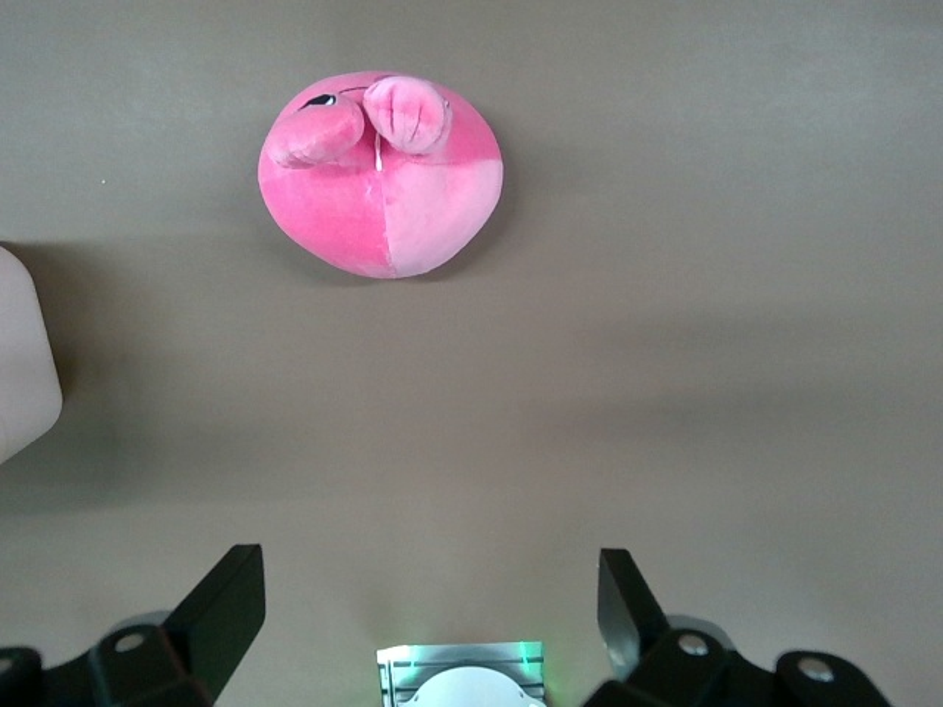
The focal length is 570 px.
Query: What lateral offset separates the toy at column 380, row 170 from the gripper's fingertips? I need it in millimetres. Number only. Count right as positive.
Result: -49
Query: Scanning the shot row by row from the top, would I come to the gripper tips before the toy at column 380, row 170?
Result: no
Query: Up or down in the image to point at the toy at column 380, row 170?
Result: up
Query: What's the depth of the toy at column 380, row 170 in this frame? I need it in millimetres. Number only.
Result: 376
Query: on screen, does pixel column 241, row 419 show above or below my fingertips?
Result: above
